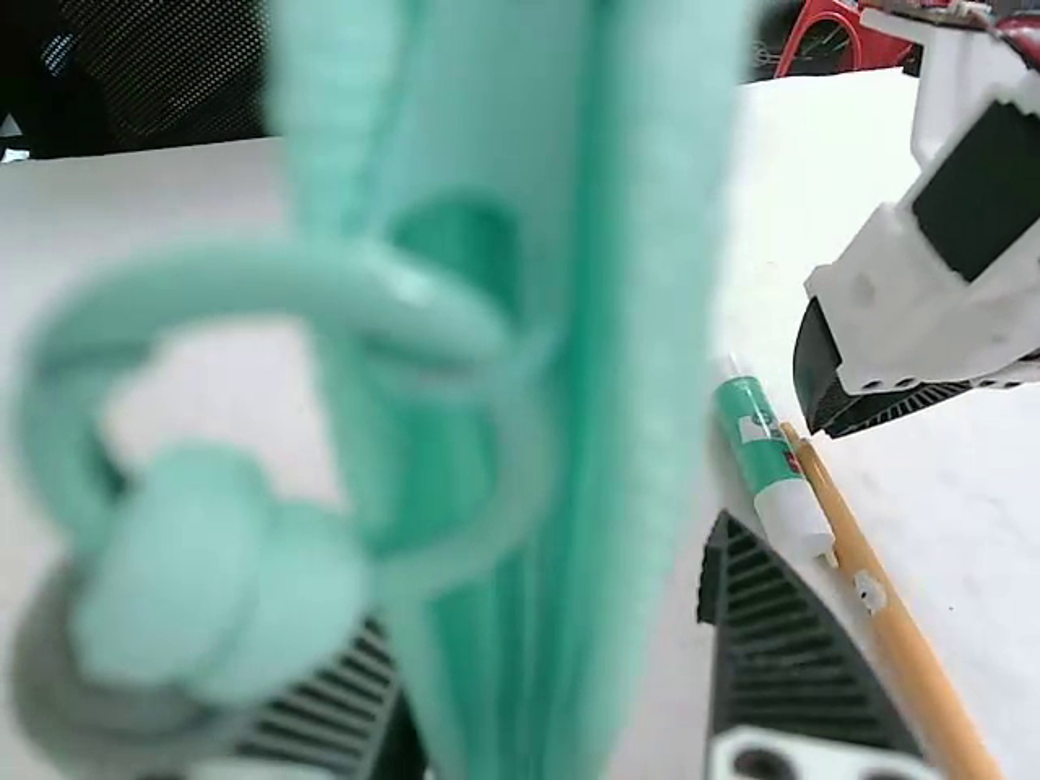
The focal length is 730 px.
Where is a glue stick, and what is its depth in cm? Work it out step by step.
Pixel: (788, 511)
Endpoints: (743, 477), (792, 454)
Size in the image = √((792 − 743)² + (477 − 454)²) = 54 px
Actual size ≈ 1.7 cm
Distance = focal length × actual size ÷ size in the image = 730 × 1.7 ÷ 54 = 23.0 cm
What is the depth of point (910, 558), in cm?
23.2
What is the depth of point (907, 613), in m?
0.213
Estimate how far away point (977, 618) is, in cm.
22.0
